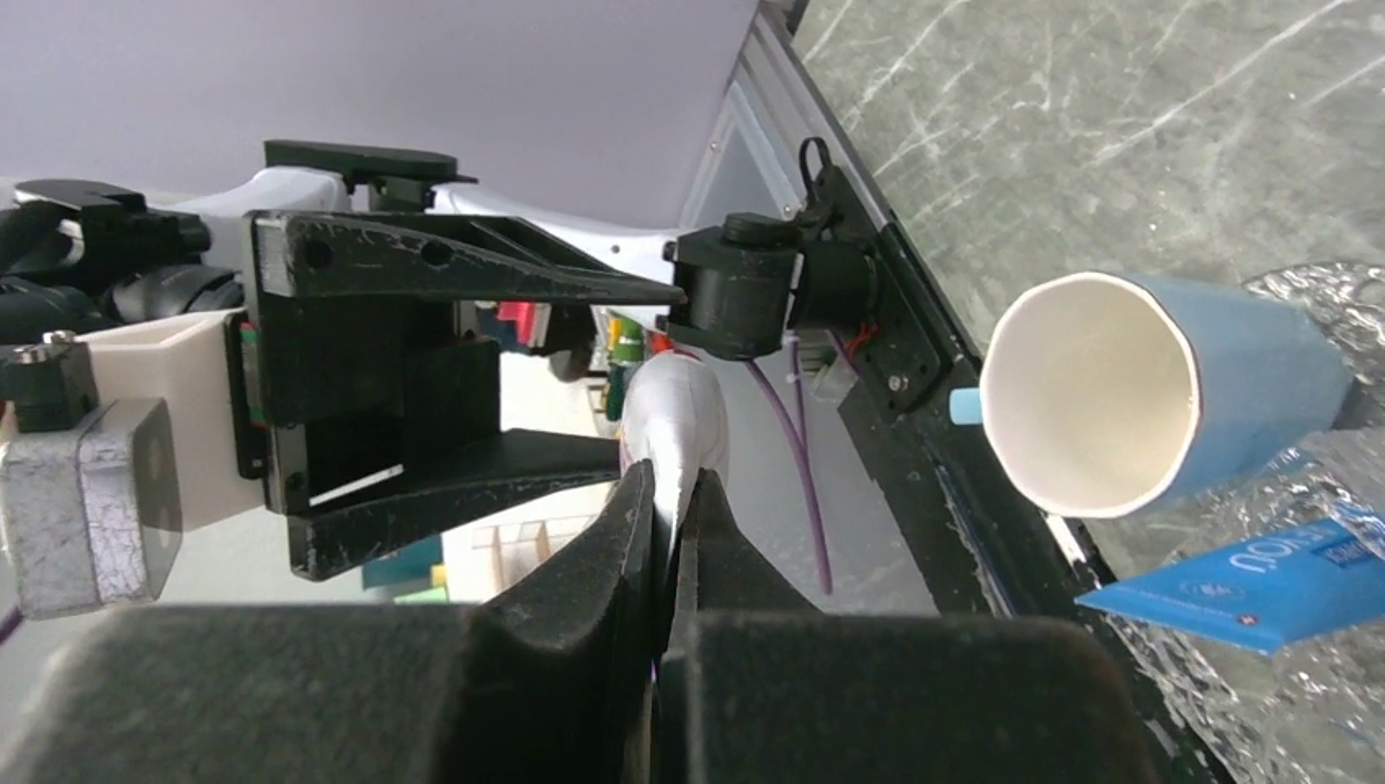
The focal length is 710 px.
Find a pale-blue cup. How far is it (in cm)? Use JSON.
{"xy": [1162, 376], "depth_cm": 29.2}
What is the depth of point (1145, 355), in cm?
27.9
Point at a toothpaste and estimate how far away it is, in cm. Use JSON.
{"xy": [1286, 587], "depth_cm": 17.8}
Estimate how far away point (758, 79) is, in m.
0.642
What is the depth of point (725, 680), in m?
0.031
